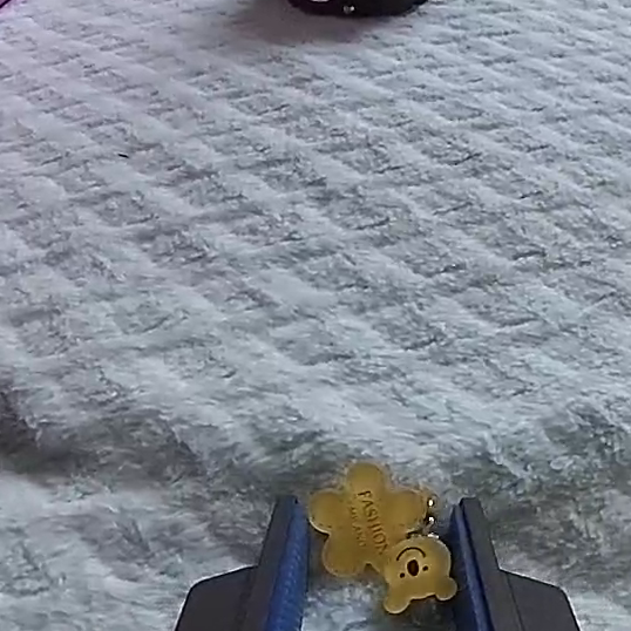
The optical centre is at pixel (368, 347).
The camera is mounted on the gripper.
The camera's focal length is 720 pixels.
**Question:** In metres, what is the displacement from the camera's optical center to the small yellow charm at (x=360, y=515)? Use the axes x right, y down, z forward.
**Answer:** (-0.002, 0.026, 0.119)

